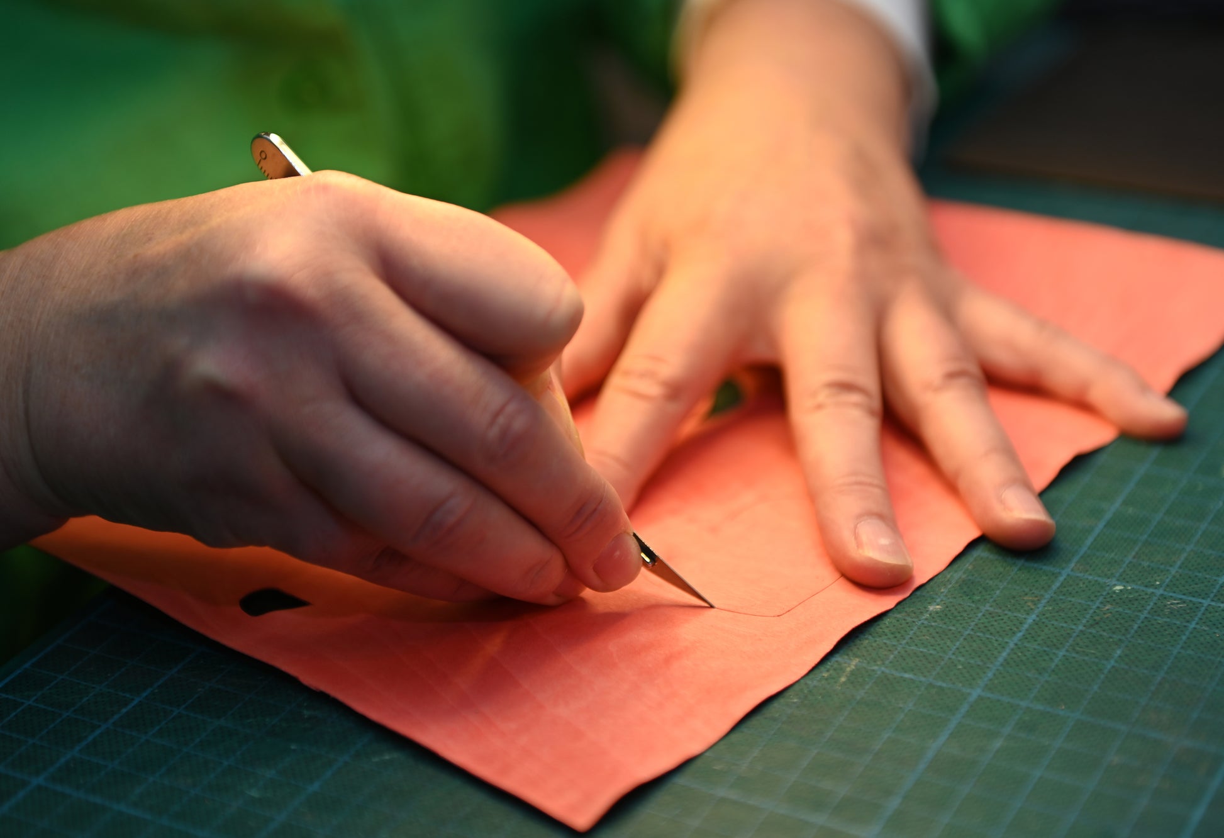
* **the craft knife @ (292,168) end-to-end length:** 13.0 cm.
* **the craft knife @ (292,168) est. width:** 0.7 cm.
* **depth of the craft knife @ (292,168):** 31.1 cm.
